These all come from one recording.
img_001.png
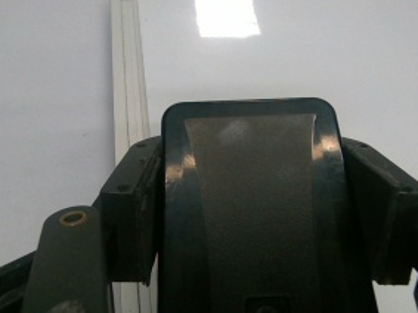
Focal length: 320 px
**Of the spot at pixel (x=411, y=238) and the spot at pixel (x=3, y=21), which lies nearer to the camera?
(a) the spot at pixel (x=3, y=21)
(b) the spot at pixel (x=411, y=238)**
b

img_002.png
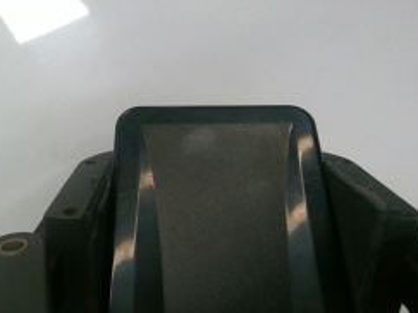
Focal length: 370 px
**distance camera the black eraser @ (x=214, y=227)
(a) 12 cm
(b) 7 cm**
b

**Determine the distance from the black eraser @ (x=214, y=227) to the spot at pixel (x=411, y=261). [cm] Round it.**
4 cm

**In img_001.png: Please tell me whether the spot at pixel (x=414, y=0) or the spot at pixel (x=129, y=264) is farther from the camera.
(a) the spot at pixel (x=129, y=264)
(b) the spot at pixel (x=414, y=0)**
b

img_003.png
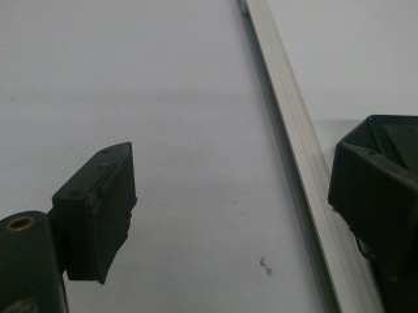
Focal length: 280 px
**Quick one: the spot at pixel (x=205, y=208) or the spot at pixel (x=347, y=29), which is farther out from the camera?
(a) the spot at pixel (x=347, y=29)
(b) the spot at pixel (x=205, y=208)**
a

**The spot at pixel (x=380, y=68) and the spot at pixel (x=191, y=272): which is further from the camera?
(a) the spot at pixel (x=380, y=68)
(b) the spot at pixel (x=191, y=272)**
a

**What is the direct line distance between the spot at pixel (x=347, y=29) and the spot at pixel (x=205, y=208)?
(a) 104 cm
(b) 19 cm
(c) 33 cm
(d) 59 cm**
b

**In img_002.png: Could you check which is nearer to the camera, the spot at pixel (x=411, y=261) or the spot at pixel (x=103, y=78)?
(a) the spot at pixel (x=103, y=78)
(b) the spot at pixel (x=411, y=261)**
b

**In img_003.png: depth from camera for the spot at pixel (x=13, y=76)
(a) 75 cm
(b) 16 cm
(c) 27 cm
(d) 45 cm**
b

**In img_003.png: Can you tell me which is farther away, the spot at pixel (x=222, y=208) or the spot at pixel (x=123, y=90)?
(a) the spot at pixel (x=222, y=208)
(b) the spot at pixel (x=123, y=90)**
b

